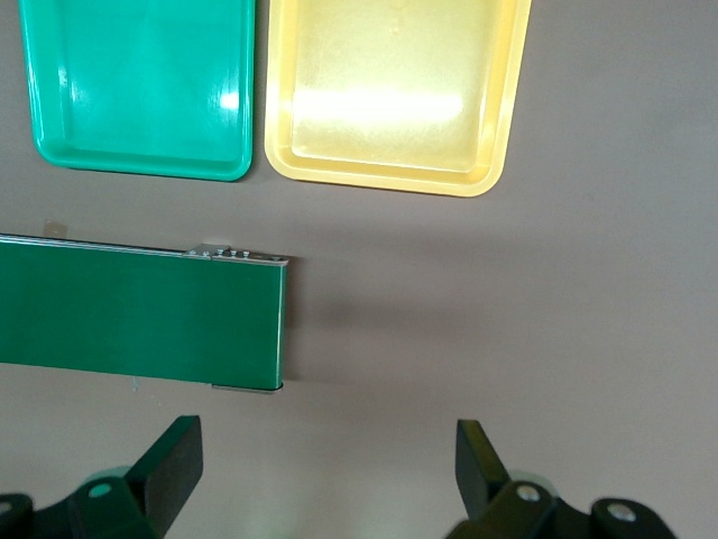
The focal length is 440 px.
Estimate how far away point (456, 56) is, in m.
0.476
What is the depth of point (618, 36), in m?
0.465
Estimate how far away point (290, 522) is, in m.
0.640
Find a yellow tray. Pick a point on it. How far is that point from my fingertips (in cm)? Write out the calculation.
Where the fingertips would meet: at (333, 429), depth ≈ 16.4 cm
Yellow tray: at (393, 92), depth ≈ 48.9 cm
Forward = object depth - fingertip depth = 48.9 - 16.4 = 32.5 cm
Right of the fingertips ≈ 4.6 cm
Down from the fingertips ≈ -26.1 cm
Distance = sqrt(forward^2 + right^2 + down^2) = sqrt(32.5^2 + 4.6^2 + (-26.1)^2) = 41.9 cm
